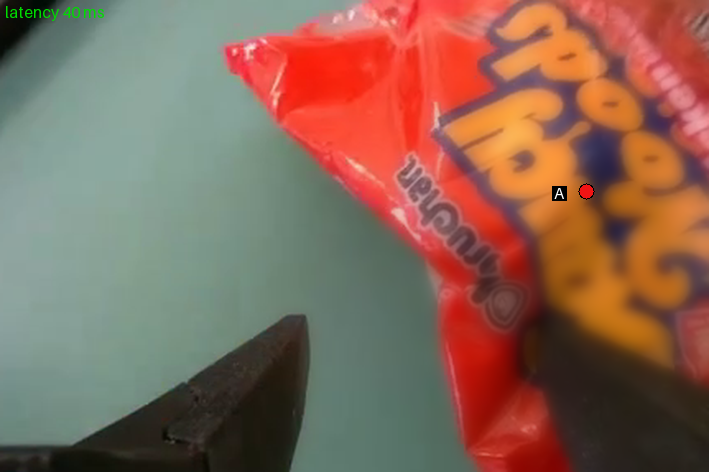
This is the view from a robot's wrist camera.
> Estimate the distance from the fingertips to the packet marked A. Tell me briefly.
It measures 4.3 centimetres.
